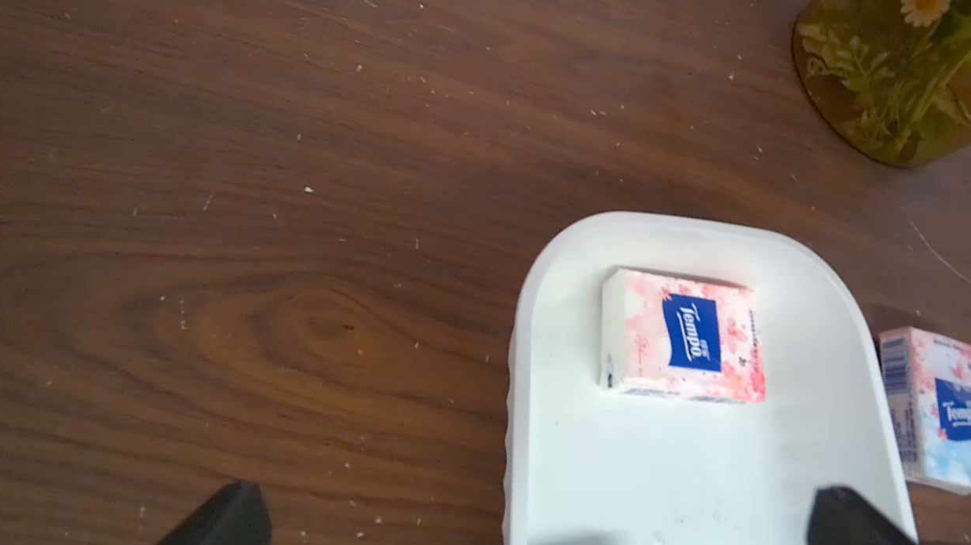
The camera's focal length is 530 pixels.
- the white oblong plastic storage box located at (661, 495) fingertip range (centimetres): 17.9
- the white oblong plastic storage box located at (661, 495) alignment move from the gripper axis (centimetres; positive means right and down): (5.2, 13.9)
